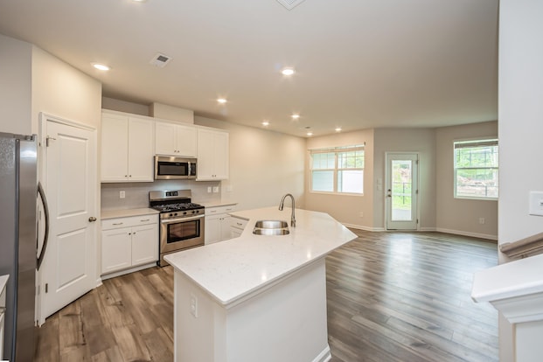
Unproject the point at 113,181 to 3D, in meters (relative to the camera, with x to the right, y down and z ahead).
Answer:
(-2.19, 0.00, 3.27)

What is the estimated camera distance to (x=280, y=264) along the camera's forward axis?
58.3 inches

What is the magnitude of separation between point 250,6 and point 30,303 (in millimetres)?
2451

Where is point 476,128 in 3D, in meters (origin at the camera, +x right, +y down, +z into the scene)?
(4.60, -1.19, 5.28)

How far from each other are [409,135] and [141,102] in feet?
19.7

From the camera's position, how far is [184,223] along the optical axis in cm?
383

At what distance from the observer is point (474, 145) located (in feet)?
17.6

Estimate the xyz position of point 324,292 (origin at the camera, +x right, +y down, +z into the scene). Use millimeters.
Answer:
(426, 890, 1894)

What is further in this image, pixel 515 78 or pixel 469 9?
pixel 469 9

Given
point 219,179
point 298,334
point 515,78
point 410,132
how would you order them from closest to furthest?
point 515,78 → point 298,334 → point 219,179 → point 410,132

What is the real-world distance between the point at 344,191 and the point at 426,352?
4.93 m

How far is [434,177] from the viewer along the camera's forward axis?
19.5 ft

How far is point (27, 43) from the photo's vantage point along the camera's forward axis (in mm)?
2111

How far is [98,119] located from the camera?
3.02 metres

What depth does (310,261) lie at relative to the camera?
5.15 ft

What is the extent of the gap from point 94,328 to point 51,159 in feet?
5.47

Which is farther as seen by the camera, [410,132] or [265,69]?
[410,132]

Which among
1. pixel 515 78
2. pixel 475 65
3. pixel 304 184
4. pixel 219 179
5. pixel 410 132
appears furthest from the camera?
pixel 304 184

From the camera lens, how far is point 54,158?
93.2 inches

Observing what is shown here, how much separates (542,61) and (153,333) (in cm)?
330

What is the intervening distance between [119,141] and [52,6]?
1892 mm

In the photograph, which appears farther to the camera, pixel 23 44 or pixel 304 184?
pixel 304 184

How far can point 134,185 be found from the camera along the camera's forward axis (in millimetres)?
3826
